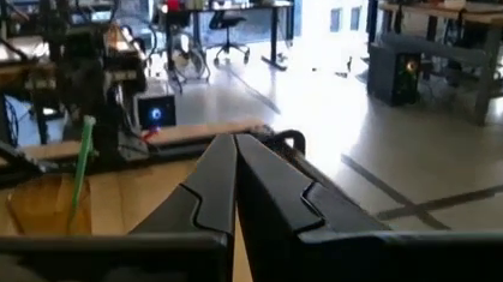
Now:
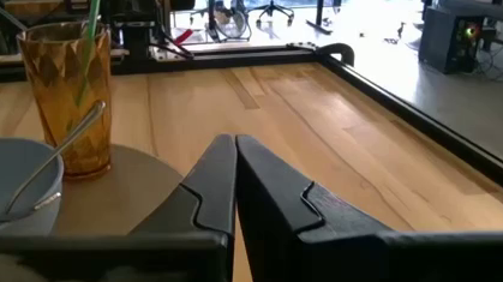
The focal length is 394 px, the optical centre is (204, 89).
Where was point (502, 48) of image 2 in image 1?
[439, 80]
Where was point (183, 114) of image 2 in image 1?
hidden
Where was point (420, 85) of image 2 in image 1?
[370, 119]
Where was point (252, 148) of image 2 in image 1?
on the gripper
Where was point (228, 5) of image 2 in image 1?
[186, 48]
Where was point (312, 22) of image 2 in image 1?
[267, 58]
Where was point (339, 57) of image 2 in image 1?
[291, 142]
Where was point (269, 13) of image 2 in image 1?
[226, 51]
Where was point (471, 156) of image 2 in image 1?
hidden
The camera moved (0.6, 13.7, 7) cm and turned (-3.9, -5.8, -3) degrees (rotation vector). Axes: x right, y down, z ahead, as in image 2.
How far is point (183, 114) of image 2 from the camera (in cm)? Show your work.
Match in image 1: hidden, so can't triangulate
Depth ~ 57.9 cm
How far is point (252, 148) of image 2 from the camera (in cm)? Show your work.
Match in image 1: it moves with the camera, so can't triangulate
Depth ~ 9.5 cm
